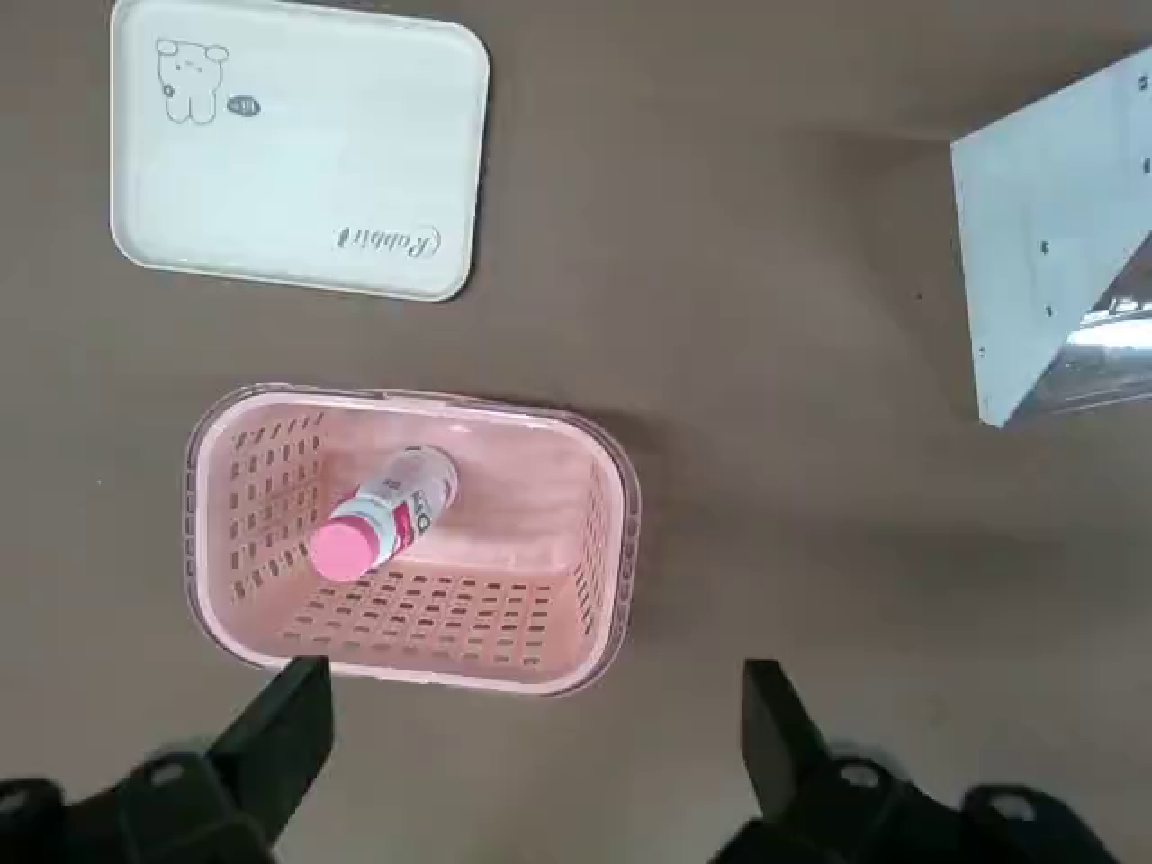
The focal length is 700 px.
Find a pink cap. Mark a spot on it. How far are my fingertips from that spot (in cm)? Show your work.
Where the fingertips would meet: at (542, 668), depth ≈ 15.6 cm
Pink cap: at (346, 544), depth ≈ 42.6 cm
Ahead = object depth − fingertip depth = 42.6 − 15.6 = 27.0 cm
Right of the fingertips ≈ -13.4 cm
Down from the fingertips ≈ 1.2 cm
Distance = √(ahead² + right² + down²) = √(27.0² + (-13.4)² + 1.2²) = 30.2 cm
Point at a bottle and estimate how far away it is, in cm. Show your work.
Location: (398, 504)
Opposite edges: (358, 487), (410, 544)
Apparent size = √((410 − 358)² + (544 − 487)²) = 77 px
Physical size ≈ 5.3 cm
Depth = focal length × physical size ÷ apparent size = 700 × 5.3 ÷ 77 = 48.2 cm
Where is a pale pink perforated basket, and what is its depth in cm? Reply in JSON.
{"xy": [510, 598], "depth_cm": 59.8}
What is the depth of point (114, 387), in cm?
62.1
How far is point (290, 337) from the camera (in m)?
0.611
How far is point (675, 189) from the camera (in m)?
0.585
